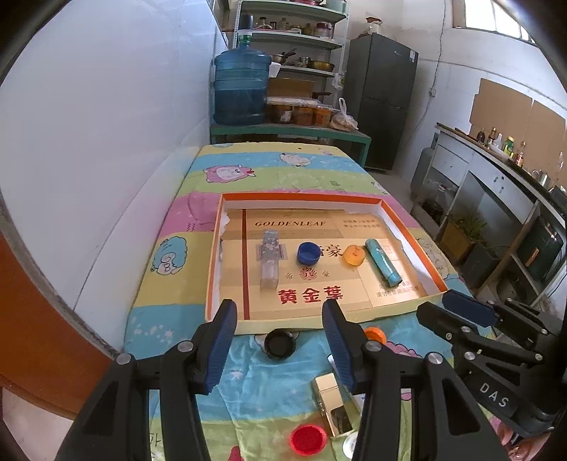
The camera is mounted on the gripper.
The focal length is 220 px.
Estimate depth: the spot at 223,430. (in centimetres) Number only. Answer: 13.1
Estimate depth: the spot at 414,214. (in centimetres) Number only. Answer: 144.1
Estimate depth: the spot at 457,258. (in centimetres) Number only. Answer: 103.8
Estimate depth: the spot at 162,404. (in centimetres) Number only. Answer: 4.5
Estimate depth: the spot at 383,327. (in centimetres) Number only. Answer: 22.0
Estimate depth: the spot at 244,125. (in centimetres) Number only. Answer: 88.1
